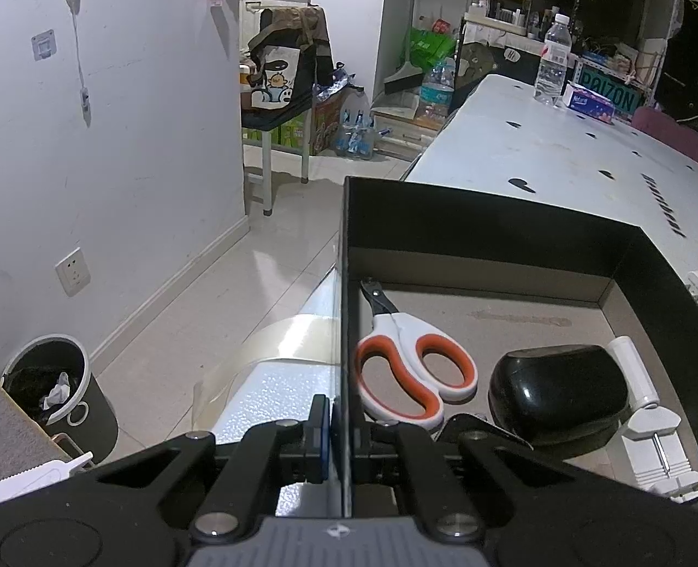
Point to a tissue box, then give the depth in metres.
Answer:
(590,103), 0.776 metres

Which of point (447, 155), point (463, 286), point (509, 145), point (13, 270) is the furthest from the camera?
point (13, 270)

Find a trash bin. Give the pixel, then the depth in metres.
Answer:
(60, 393), 0.702 metres

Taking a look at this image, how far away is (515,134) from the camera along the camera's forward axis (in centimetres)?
53.9

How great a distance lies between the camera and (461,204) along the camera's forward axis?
0.687 ft

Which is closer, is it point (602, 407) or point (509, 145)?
point (602, 407)

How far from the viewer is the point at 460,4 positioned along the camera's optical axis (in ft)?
6.295

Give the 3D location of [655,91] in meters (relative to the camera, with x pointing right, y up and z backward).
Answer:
(1.440, 0.931, -1.354)

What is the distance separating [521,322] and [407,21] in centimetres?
232.3

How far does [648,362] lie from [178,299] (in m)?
1.248

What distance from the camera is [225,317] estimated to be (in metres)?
1.184

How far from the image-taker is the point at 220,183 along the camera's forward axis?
1.273 m

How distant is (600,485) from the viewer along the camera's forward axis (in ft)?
0.200

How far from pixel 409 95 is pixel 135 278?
5.721 ft

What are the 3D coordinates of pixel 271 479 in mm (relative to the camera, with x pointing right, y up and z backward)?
(-16, -41, -77)

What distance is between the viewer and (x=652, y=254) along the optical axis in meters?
0.200

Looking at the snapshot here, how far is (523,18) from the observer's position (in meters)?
1.588

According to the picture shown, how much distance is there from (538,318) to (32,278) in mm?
939

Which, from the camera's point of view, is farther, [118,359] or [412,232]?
[118,359]

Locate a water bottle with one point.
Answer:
(554, 59)

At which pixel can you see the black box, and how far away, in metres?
[475,223], 0.217 metres

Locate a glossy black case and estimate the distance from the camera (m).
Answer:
(557, 398), 0.158 m
